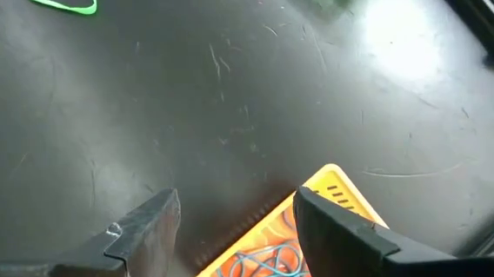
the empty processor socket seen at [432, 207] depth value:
no empty processor socket in this image
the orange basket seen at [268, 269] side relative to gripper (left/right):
right
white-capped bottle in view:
0
